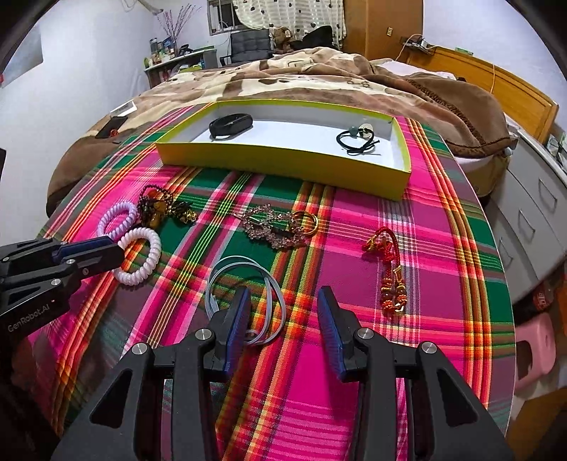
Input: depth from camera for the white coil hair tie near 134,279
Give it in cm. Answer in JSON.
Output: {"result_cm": 13.4}
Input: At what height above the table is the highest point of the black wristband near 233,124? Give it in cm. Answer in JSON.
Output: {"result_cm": 1.9}
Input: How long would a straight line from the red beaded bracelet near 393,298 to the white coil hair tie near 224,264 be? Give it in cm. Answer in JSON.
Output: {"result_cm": 11.3}
